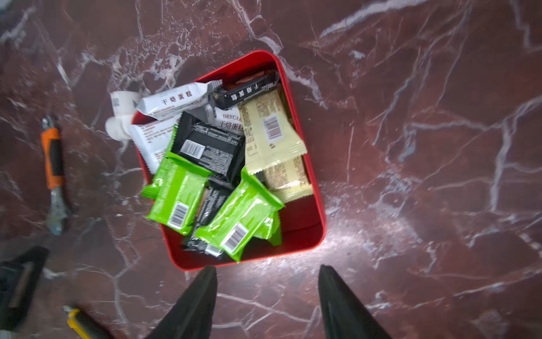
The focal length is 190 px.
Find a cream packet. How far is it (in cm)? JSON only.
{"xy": [275, 144], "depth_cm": 17.2}
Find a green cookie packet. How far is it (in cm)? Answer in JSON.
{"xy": [251, 204], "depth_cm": 18.8}
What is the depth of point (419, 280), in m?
0.213
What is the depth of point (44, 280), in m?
0.401
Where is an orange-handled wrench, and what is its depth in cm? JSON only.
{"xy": [59, 212], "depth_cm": 34.6}
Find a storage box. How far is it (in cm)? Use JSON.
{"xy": [303, 226], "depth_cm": 23.8}
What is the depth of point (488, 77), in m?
0.179
